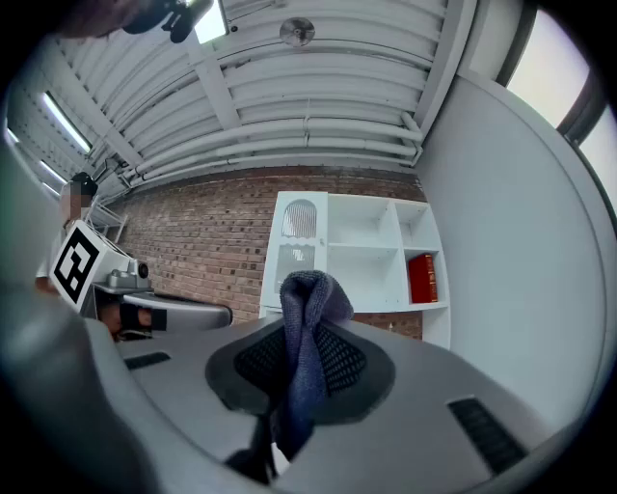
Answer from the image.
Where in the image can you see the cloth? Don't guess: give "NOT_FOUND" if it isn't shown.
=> (307,333)
